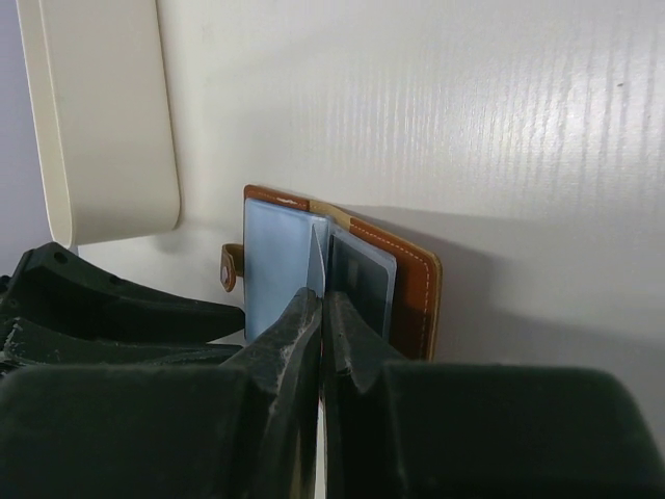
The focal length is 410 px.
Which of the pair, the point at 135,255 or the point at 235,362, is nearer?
the point at 235,362

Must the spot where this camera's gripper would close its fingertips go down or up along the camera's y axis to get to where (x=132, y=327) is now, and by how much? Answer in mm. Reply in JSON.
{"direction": "down", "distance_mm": 27}

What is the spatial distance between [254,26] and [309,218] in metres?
0.121

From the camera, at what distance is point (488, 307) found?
14.5cm

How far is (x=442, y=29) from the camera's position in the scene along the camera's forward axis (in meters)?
0.144

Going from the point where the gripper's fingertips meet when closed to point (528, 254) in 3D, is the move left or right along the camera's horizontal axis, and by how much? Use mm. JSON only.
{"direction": "right", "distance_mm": 65}

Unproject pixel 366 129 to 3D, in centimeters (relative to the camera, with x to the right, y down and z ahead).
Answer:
(1.3, -5.2, 17.4)

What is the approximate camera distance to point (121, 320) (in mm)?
237

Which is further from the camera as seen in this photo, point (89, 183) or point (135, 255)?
point (135, 255)

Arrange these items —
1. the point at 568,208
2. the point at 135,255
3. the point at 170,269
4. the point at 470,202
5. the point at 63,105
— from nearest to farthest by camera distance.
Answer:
the point at 568,208
the point at 470,202
the point at 63,105
the point at 170,269
the point at 135,255

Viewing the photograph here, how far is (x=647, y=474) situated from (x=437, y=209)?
0.130m

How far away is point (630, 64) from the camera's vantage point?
0.355 feet

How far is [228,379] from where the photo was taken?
32 millimetres

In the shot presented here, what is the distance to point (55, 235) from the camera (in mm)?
326

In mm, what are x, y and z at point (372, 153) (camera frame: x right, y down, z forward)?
(15, -42, 173)

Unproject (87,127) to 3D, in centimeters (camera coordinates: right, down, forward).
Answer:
(-16.6, -8.3, 26.7)

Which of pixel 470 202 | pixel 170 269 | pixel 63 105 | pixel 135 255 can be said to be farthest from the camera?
pixel 135 255

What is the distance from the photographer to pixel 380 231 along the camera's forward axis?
151mm

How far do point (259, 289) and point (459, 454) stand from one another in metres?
0.203

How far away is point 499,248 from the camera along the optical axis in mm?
140

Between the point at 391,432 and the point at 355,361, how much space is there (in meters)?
0.050

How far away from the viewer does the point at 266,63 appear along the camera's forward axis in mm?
217

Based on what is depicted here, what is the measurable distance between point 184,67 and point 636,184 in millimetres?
280

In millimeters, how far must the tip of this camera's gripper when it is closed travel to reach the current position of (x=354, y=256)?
21

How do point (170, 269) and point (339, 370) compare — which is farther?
point (170, 269)

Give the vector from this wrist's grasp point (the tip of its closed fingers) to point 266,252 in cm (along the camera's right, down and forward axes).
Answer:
(-3.4, -1.8, 6.4)
